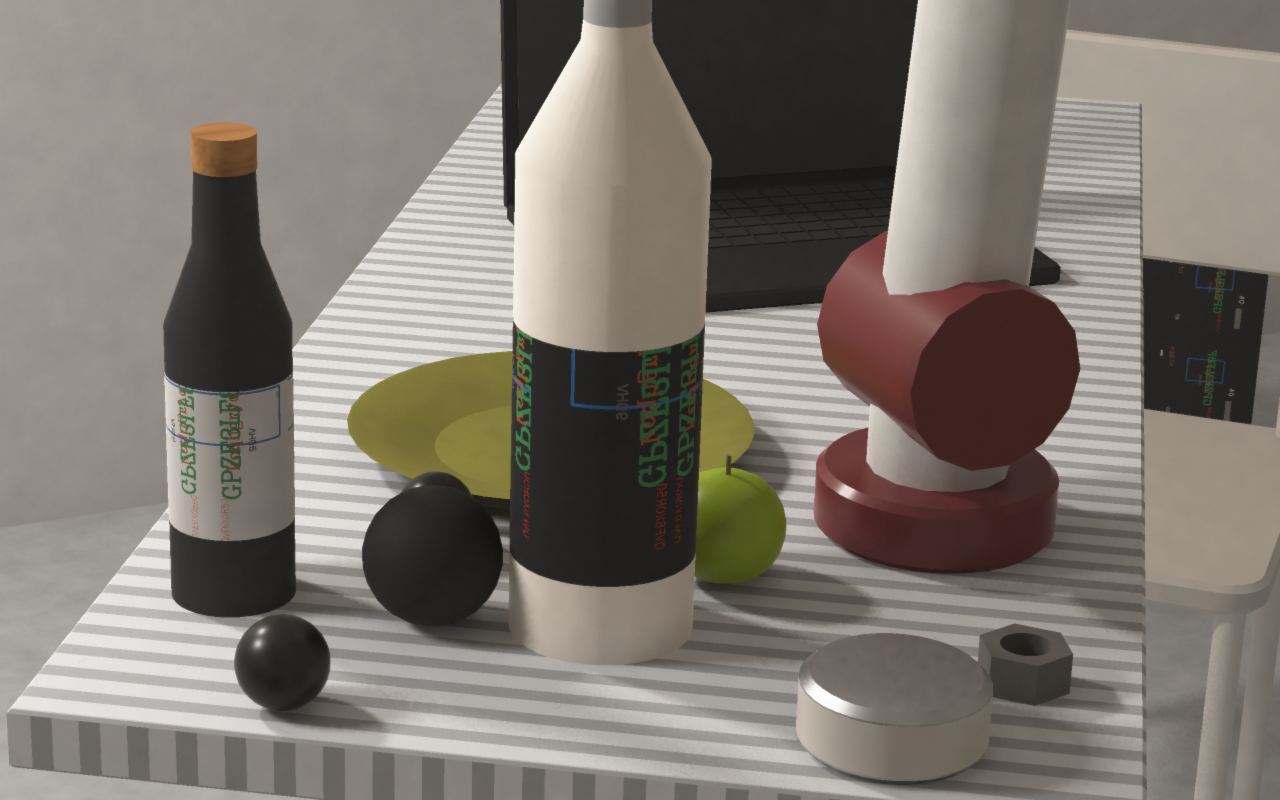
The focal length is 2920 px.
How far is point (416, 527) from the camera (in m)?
1.352
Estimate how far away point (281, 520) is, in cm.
138.6
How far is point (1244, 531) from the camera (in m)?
2.744
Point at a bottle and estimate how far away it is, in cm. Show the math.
Pixel: (608, 353)
Edges: (513, 330), (704, 333)
Size in the image = sqrt((704 - 513)^2 + (333 - 330)^2) = 191 px
True size: about 8.6 cm
Depth = focal length * true size / size in the image = 2920 * 8.6 / 191 = 131.5 cm
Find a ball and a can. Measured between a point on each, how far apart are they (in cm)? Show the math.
Ball: at (282, 662), depth: about 127.8 cm
Can: at (894, 708), depth: about 124.6 cm
Gap in the image plane: about 26.6 cm
Depth gap = 127.8 - 124.6 = 3.2 cm
Total distance = sqrt(gap in the image plane^2 + depth gap^2) = sqrt(26.6^2 + 3.2^2) = 26.8 cm
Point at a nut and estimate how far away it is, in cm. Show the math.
Pixel: (1026, 663)
Edges: (978, 659), (1071, 669)
Size in the image = sqrt((1071 - 978)^2 + (669 - 659)^2) = 94 px
True size: about 4.3 cm
Depth = focal length * true size / size in the image = 2920 * 4.3 / 94 = 133.6 cm
